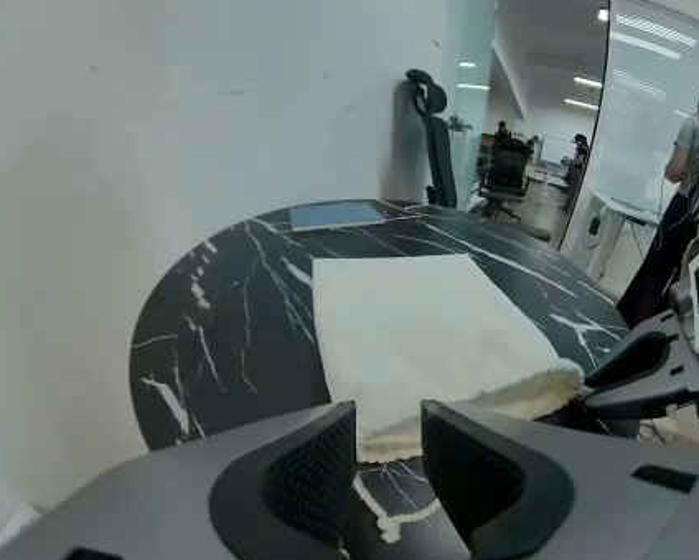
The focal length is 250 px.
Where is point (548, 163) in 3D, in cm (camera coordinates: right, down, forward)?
(332.1, -202.2, 316.0)

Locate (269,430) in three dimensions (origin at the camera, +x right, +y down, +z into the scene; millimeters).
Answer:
(-30, 54, 81)

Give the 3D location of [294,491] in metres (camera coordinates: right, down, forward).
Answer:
(-0.021, 0.071, 0.069)

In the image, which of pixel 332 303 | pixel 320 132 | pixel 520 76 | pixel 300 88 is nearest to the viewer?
pixel 332 303

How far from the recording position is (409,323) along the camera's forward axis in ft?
0.918

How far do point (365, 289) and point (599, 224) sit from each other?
1653mm

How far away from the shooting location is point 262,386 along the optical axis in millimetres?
218

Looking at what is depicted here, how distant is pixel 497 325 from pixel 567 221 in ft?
6.811

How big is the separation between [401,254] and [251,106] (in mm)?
482

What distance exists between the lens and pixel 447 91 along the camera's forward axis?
112.7 centimetres

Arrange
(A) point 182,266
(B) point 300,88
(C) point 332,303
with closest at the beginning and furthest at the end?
(C) point 332,303 → (A) point 182,266 → (B) point 300,88

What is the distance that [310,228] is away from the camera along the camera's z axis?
527 mm

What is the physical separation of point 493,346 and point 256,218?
1.926 feet

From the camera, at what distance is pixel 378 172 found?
3.163 feet

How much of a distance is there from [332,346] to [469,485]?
0.200 metres

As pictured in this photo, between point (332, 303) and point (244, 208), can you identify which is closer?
point (332, 303)

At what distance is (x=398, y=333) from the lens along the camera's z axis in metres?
0.267

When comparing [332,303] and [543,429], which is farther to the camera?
[332,303]

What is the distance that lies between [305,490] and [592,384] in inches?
10.39

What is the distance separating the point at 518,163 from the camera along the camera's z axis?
2667mm

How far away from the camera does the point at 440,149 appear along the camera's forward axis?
78.2cm

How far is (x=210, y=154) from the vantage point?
46.9cm

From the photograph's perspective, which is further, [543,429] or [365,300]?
[365,300]
